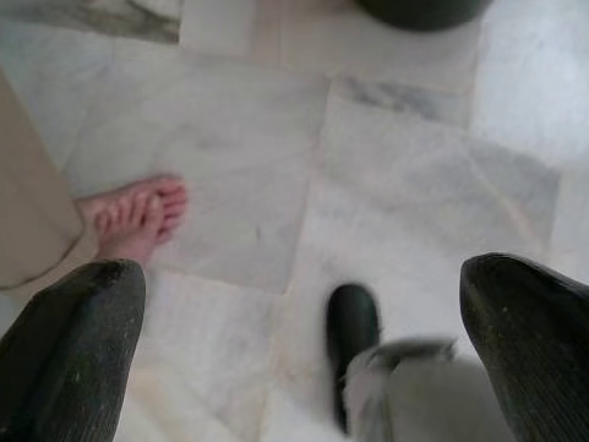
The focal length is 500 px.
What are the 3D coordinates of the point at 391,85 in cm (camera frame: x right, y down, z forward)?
(13.3, -18.7, 70.6)

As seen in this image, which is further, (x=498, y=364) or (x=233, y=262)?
(x=233, y=262)

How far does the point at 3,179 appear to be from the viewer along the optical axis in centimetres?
37.9

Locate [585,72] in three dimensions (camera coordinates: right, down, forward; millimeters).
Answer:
(395, -201, 707)

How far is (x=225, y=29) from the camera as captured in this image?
72.5 cm

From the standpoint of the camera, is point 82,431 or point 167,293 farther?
point 167,293

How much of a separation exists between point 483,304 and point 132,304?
0.066 meters

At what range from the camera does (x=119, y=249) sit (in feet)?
1.927

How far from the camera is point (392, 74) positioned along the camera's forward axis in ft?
2.325

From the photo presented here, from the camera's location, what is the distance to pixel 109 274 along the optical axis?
8.5cm

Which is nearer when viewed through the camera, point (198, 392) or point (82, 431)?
point (82, 431)

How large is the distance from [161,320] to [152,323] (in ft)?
0.041

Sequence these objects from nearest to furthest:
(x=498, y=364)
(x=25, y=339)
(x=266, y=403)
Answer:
(x=25, y=339), (x=498, y=364), (x=266, y=403)

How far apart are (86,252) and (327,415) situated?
1.212ft

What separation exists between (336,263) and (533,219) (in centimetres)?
26.5

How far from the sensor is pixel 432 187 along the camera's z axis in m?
0.682

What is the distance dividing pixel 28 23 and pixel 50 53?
7.1 centimetres

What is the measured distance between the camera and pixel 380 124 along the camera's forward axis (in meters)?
0.698

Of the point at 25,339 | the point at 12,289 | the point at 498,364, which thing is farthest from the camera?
the point at 12,289

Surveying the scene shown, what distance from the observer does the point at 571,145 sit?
69.3 centimetres

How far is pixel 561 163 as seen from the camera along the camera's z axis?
688mm

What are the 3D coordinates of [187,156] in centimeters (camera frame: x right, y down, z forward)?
(-14.9, -9.0, 69.6)

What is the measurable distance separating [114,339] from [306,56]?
0.683 m
